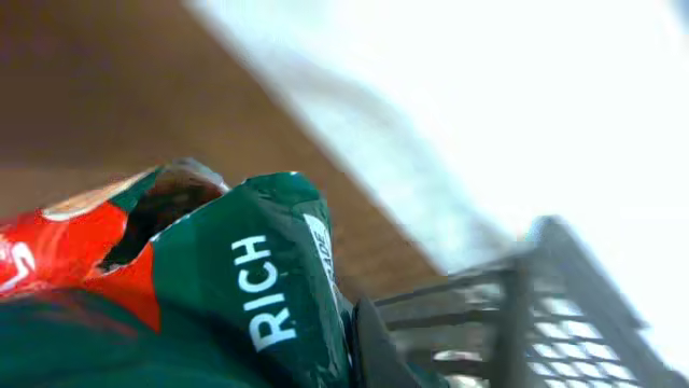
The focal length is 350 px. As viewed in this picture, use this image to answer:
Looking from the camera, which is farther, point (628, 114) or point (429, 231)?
point (429, 231)

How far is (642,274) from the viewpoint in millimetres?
442

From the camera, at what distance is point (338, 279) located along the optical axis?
470 mm

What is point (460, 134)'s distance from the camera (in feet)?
1.395

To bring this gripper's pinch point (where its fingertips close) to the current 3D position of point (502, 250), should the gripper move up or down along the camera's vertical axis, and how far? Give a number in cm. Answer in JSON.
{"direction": "down", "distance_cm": 4.9}

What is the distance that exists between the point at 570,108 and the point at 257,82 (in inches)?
15.32

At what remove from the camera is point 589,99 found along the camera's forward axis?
13.48 inches

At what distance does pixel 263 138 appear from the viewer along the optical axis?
0.471 m

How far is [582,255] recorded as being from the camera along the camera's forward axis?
0.287 m

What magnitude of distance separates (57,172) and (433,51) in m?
0.386

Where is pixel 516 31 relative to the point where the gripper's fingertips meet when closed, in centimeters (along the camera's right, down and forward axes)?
(16.4, -19.0, 23.7)

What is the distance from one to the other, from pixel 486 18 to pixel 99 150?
40.0cm

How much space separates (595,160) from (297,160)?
1.179 ft

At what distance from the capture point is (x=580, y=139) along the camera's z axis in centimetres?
37.0

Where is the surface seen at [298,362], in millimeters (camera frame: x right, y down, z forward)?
(-8, 30, 62)

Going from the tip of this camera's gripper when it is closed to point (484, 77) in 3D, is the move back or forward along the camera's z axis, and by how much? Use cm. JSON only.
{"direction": "forward", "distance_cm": 27.5}

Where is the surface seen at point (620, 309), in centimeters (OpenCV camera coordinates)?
(24.8, 10.4, 31.2)

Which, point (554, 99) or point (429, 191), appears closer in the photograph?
point (554, 99)

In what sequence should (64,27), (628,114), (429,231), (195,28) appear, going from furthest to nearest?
(429,231), (195,28), (64,27), (628,114)

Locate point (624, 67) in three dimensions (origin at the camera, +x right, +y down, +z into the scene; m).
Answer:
(0.254, -0.116, 0.315)

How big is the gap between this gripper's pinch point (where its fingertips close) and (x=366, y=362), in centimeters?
3.4

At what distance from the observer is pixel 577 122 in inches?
14.16

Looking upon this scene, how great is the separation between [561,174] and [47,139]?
53.3 cm

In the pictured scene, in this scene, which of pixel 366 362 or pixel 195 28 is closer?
pixel 366 362

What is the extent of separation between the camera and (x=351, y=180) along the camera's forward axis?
0.549 metres

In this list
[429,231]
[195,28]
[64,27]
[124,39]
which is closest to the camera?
[64,27]

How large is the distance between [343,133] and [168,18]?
0.881 ft
